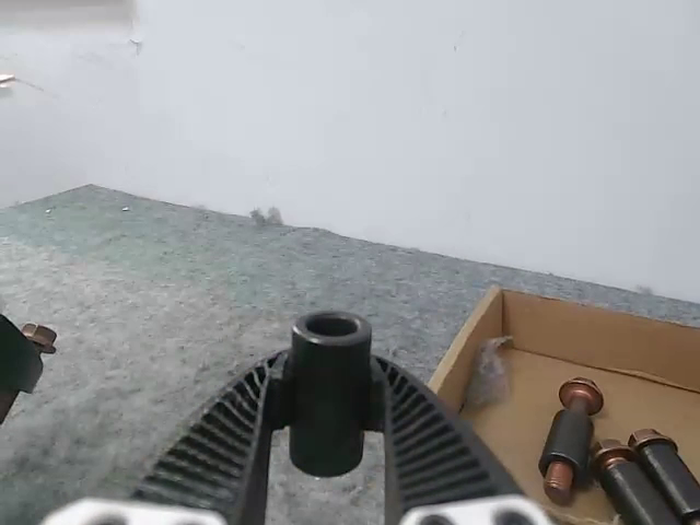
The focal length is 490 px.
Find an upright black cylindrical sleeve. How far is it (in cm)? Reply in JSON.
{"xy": [329, 420], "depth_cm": 11.7}
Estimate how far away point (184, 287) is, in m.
0.424
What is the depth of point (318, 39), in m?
0.476
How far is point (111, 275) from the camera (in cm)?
45.1
